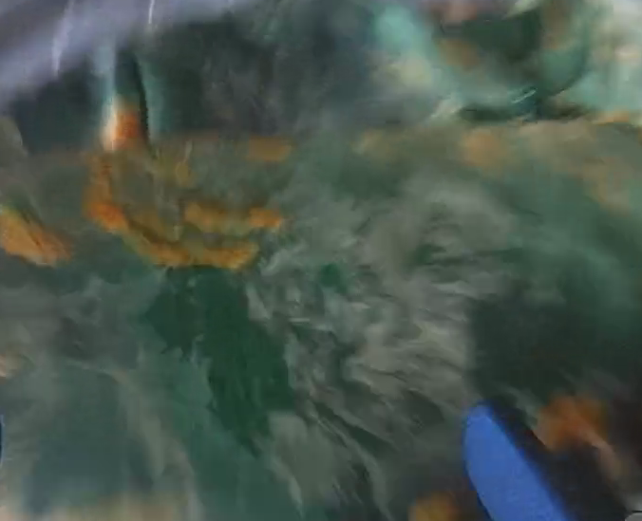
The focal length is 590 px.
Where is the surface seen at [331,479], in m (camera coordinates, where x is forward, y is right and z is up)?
(0.154, 0.004, -0.060)

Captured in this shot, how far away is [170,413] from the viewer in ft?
0.520

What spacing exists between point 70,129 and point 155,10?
0.444ft

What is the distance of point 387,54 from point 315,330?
0.467 feet

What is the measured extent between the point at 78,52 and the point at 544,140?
0.234 m

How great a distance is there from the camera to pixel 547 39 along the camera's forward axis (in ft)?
0.945

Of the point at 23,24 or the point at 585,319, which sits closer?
the point at 585,319

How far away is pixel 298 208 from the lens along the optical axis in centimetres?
20.4

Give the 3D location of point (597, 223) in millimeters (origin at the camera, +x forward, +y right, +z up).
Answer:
(215, 110, 14)

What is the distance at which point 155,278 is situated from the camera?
7.11 inches

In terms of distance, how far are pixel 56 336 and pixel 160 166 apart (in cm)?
7.2

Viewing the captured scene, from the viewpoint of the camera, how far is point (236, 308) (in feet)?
0.593

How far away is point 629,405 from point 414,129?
135 mm

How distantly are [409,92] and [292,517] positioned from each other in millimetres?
180

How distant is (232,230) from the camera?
0.195 meters

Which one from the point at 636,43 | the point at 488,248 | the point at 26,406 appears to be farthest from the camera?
the point at 636,43

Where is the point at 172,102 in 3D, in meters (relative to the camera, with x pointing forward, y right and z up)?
(0.218, -0.057, 0.061)

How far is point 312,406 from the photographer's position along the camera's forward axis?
0.167 m

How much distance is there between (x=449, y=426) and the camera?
0.548 feet

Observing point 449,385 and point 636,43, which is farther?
point 636,43

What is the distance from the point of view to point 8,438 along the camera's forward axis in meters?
0.144

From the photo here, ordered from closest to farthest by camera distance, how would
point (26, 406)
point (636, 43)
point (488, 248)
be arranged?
point (26, 406) → point (488, 248) → point (636, 43)
